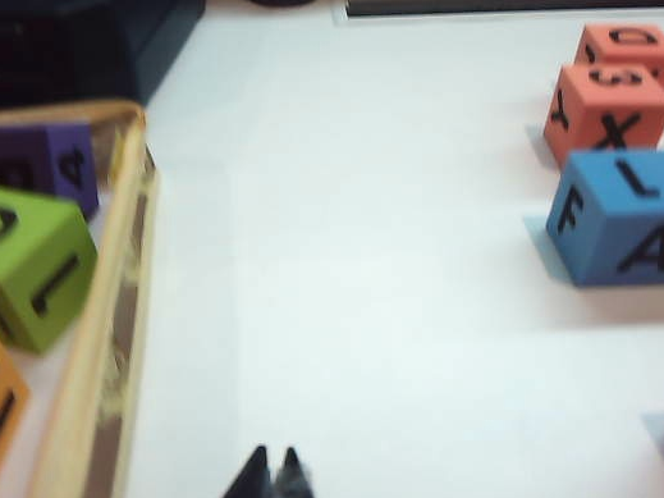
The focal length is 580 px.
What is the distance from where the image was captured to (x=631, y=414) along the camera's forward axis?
0.786ft

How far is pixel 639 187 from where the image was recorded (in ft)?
0.892

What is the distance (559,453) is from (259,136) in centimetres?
27.5

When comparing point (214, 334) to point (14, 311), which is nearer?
point (14, 311)

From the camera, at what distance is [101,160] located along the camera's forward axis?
347mm

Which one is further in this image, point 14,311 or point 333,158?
point 333,158

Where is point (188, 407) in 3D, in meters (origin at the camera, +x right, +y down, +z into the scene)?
(-0.059, 0.066, 0.242)

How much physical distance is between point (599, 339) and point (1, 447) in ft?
0.832

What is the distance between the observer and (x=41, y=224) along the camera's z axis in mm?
251

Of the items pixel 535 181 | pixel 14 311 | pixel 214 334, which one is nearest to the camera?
pixel 14 311

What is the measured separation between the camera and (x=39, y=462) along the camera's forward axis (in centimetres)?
17.2

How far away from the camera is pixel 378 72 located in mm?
477

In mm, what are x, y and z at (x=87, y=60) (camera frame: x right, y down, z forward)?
(-155, -120, 369)

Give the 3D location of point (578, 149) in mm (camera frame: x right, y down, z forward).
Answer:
(149, -61, 352)

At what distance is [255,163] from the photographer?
379 millimetres

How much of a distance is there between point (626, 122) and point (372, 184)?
151mm

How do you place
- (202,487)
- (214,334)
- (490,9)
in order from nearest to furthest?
(202,487) < (214,334) < (490,9)

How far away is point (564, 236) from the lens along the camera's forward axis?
0.302 m

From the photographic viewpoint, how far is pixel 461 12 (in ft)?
1.869

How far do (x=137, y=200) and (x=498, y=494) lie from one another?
0.207 metres

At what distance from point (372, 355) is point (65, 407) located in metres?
0.128

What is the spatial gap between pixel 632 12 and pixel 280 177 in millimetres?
424

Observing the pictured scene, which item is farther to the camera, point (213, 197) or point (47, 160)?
point (213, 197)
